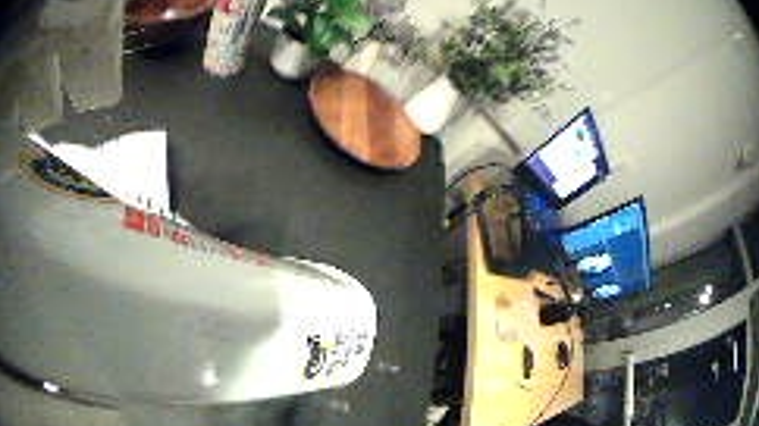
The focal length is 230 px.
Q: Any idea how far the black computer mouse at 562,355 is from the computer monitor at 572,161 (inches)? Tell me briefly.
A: Around 30.1 inches, point to point.
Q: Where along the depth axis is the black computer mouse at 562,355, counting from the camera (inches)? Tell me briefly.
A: Approximately 28.6 inches.
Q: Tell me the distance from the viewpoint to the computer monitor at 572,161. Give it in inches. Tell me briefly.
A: Approximately 20.0 inches.
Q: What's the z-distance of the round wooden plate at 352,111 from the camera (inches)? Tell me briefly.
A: About 16.5 inches from the camera.
